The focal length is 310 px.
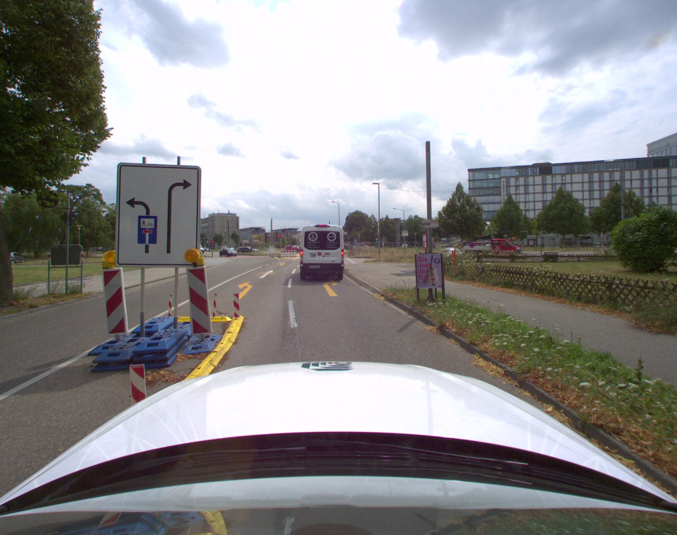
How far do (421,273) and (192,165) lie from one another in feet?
18.5

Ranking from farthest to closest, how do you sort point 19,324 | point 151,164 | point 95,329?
point 19,324
point 95,329
point 151,164

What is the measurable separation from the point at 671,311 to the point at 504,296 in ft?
11.1

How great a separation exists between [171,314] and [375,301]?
16.9 ft

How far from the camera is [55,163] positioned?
7.78 m

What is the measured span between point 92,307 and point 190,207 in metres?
6.15

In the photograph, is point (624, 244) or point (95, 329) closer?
point (95, 329)

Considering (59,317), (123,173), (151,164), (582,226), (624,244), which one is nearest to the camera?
(123,173)

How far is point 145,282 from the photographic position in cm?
1432

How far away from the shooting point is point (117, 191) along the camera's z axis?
459 centimetres

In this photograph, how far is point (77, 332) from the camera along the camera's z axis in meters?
5.85

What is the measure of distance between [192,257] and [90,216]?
59.1m

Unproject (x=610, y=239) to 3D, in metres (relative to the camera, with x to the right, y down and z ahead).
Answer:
(11.38, -1.23, 13.52)

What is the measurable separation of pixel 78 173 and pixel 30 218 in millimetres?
50634

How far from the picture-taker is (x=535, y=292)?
8.74 m

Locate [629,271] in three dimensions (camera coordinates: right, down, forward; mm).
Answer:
(11210, 120, 12611)

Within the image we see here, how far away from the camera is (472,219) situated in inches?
2647

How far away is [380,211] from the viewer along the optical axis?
28143 mm

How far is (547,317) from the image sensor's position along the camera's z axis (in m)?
6.28

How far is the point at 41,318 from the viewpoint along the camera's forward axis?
7.22m

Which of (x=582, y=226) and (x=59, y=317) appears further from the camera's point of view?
(x=582, y=226)

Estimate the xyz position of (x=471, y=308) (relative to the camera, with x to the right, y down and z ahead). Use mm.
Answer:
(2758, 829, 6704)
